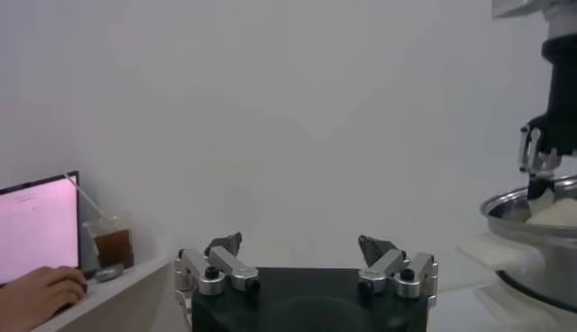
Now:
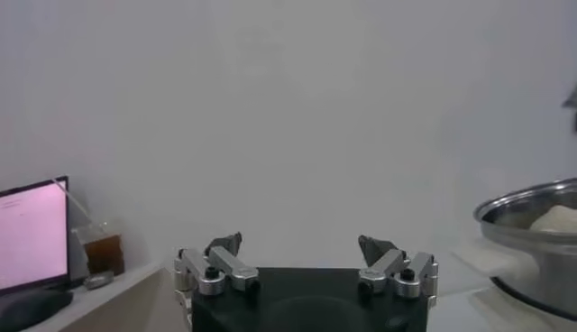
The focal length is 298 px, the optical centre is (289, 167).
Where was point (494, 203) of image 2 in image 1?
[501, 198]
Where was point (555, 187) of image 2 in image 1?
[564, 183]
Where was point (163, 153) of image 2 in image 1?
[171, 149]
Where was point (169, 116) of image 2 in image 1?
[177, 113]
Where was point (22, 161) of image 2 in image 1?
[34, 157]
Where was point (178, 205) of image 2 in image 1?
[186, 200]
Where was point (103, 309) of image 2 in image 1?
[112, 302]
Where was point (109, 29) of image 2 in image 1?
[118, 26]
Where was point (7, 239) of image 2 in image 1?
[20, 232]
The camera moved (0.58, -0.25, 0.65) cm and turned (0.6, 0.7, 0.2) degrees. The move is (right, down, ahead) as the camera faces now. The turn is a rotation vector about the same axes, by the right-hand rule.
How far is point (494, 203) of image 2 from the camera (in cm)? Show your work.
Match in image 1: (501, 198)
Lens distortion: small
Corrected for the turn = (501, 198) rotated by (-0.6, -0.7, -0.2) degrees = (496, 200)
Disparity in y = 200 - 203 = -3 px, too small to triangulate
Depth: about 41.0 cm
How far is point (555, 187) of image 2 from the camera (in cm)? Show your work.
Match in image 1: (564, 183)
Lens distortion: small
Corrected for the turn = (564, 183) rotated by (-0.6, -0.7, -0.2) degrees = (558, 185)
Disparity in x = 558 - 555 = 3 px, too small to triangulate
Depth: about 41.1 cm
